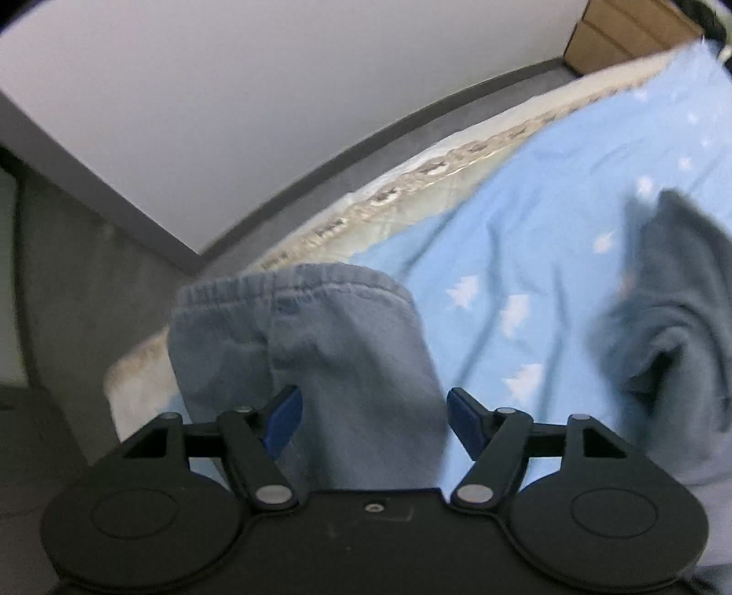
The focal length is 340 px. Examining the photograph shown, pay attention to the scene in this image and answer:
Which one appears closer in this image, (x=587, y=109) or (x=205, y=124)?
(x=587, y=109)

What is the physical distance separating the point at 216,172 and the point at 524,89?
1.060 meters

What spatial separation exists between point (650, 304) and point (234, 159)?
0.756 m

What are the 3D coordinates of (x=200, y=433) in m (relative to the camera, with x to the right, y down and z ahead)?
(-0.051, 0.034, 0.085)

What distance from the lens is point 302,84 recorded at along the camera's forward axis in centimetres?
57.2

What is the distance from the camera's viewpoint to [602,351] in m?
0.237

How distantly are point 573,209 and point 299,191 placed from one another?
0.755 metres

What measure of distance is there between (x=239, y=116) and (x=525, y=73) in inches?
40.55

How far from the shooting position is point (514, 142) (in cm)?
28.8

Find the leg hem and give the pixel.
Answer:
(292, 284)

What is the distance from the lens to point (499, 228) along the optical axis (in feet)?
0.850

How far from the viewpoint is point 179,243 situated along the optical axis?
0.716 meters

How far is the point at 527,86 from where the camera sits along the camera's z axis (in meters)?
0.949

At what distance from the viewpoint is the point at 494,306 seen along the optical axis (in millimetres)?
247

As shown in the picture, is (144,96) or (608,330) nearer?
(608,330)

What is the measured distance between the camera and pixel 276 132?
648 millimetres

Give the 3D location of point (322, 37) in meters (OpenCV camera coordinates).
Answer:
(-0.103, -0.530, 0.483)

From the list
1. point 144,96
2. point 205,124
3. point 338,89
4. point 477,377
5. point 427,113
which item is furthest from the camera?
point 427,113
